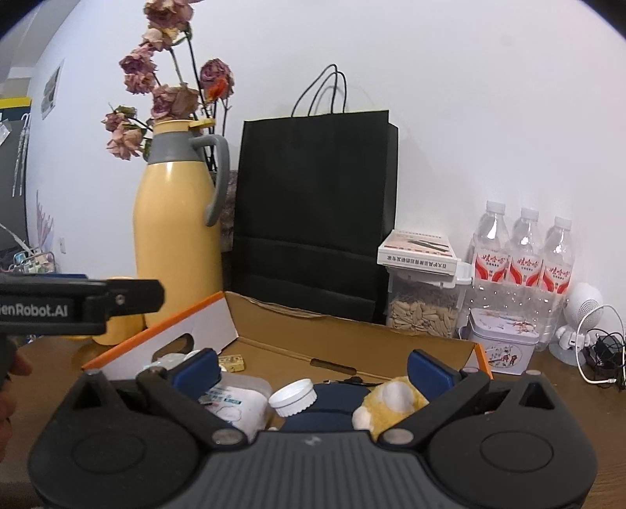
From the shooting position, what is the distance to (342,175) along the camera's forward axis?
15.04 inches

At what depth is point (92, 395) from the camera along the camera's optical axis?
65mm

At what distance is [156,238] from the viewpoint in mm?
353

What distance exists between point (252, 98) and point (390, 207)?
38.1 centimetres

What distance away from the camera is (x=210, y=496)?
3.7cm

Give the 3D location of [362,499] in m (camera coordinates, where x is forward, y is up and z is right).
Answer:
(0.038, -0.036, 0.008)

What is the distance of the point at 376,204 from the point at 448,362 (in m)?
0.22

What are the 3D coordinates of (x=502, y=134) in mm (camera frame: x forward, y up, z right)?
(359, 244, 311)

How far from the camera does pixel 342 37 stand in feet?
1.33

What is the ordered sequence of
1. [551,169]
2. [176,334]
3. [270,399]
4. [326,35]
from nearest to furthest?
1. [270,399]
2. [176,334]
3. [551,169]
4. [326,35]

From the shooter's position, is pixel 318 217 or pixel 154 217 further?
pixel 318 217

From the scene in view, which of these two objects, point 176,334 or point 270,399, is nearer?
point 270,399

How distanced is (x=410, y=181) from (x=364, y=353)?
299 mm

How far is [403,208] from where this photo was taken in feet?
1.54

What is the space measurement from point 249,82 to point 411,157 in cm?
37.7

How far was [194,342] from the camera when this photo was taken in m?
0.32

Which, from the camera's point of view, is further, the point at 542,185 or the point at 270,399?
the point at 542,185

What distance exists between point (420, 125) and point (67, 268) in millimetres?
1655

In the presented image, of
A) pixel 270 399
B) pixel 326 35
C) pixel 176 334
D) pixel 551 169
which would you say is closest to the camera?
pixel 270 399

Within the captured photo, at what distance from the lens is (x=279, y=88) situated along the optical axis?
485 millimetres

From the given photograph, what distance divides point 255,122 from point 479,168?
378 millimetres

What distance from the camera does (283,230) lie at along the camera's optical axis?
0.45 meters

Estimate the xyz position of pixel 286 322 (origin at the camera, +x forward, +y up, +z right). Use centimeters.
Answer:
(35.8, -4.9, -3.4)
